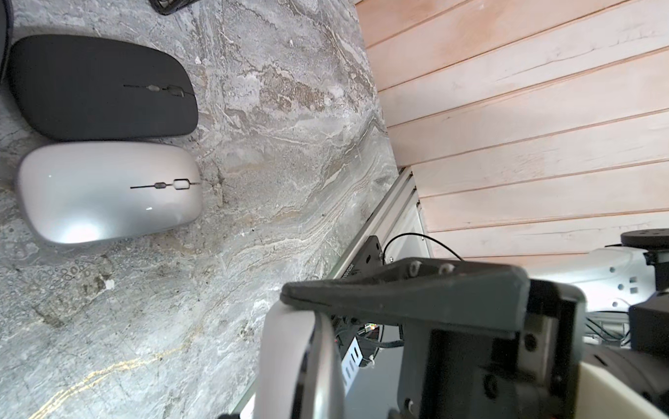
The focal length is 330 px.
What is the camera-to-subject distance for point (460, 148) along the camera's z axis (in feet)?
1.967

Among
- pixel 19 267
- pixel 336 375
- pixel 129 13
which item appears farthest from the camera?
pixel 129 13

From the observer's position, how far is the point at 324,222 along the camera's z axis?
412mm

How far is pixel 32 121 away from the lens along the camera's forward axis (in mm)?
175

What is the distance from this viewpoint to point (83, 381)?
186 mm

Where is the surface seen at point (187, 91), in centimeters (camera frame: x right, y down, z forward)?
(-11.2, -8.3, 25.0)

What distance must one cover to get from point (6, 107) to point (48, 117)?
21 millimetres

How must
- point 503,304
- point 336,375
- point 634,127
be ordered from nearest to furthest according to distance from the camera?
point 336,375, point 503,304, point 634,127

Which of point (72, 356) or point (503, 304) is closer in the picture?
point (503, 304)

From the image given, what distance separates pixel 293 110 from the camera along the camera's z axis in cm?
38.2

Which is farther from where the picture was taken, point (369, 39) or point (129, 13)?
point (369, 39)

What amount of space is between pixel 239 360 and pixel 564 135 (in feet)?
1.802

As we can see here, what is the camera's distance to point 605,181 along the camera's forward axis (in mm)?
537

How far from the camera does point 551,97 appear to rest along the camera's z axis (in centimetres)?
51.7

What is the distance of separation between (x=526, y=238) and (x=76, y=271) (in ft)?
2.202

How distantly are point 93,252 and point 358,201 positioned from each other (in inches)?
13.58

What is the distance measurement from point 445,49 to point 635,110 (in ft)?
0.875

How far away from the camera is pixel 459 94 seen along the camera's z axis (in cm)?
56.3

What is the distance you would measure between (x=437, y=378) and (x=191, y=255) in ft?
0.659

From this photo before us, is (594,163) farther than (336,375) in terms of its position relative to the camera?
Yes

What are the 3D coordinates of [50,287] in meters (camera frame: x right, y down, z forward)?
(-0.166, 0.042, 0.179)

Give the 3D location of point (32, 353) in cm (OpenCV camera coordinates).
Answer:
(-16.9, 7.5, 16.8)

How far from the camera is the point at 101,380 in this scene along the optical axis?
0.635 feet
